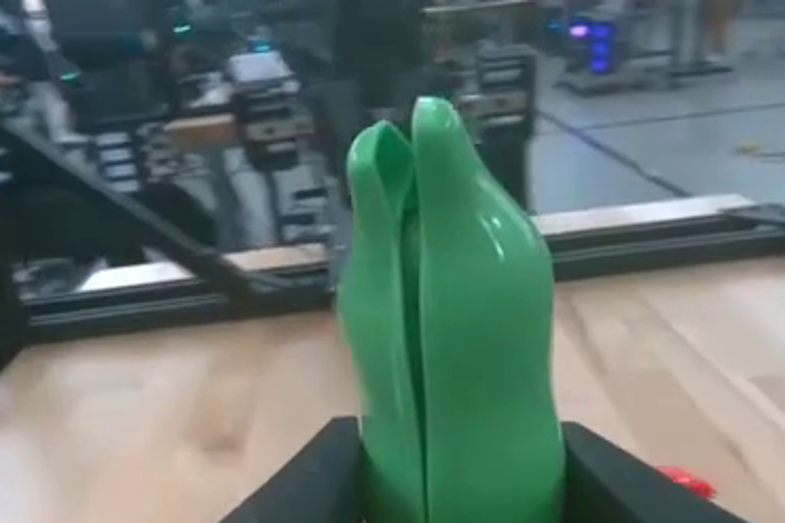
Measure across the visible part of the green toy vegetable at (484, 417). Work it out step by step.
Physical size ≈ 2.7 cm
Opposite edges: (360, 428), (556, 411)
Size in the image = √((556 - 360)² + (428 - 411)²) = 197 px
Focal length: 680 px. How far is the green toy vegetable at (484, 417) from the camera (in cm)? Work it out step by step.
Depth = focal length × physical size / size in the image = 680 × 2.7 / 197 = 9.3 cm
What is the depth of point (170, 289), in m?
0.651
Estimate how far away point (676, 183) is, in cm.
332.8
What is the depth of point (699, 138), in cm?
389.3
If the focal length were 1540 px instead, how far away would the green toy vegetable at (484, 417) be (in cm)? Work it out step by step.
Depth = focal length × physical size / size in the image = 1540 × 2.7 / 197 = 21.1 cm
